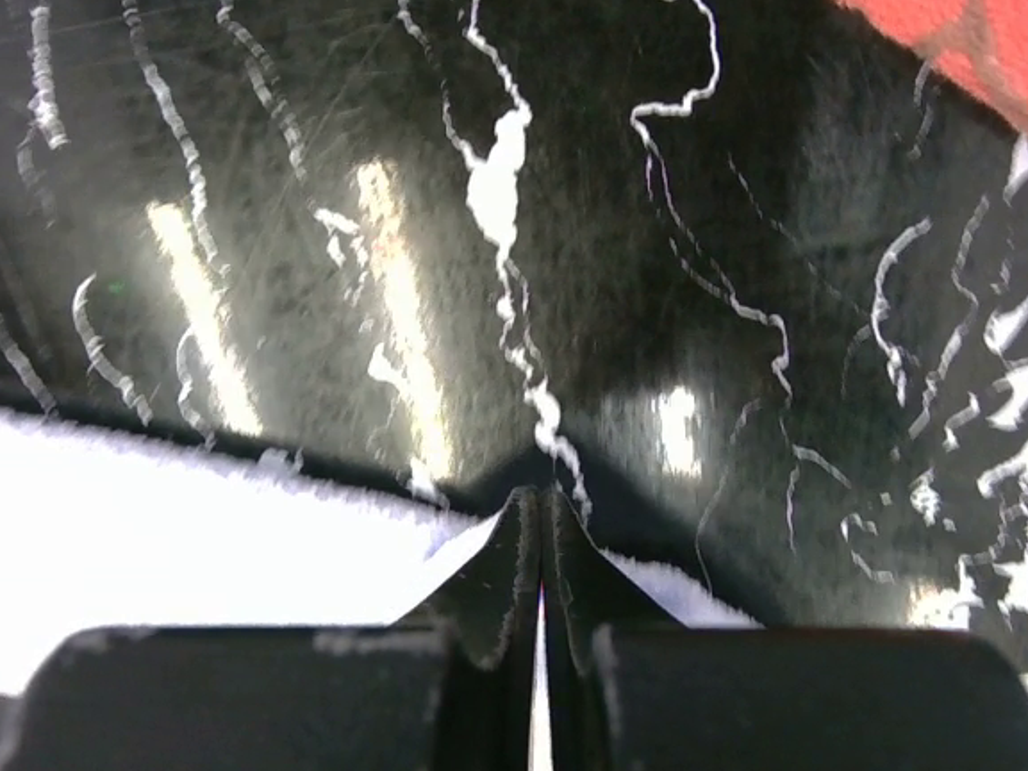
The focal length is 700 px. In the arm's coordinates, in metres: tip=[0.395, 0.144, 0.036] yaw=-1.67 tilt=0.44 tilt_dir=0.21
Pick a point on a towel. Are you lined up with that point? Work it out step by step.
Towel: at (1018, 41)
Where the gripper would land: (556, 444)
Error right in the picture ~ 0.076 m
Error up in the picture ~ 0.087 m
Picture right, in the arm's axes = (cos(yaw), sin(yaw)) = (cos(-1.67), sin(-1.67)) = (-0.099, -0.995)
Picture up, in the arm's axes = (-sin(yaw), cos(yaw)) = (0.995, -0.099)
Move = error right * picture right + error up * picture up = 0.076 * (-0.099, -0.995) + 0.087 * (0.995, -0.099) = (0.079, -0.084) m
Goal = tip + move = (0.395, 0.144) + (0.079, -0.084) = (0.474, 0.060) m
Length of the move = sqrt(0.079**2 + (-0.084)**2) = 0.115 m
Lined up (within 0.02 m)? 0.115 >= 0.02, so no
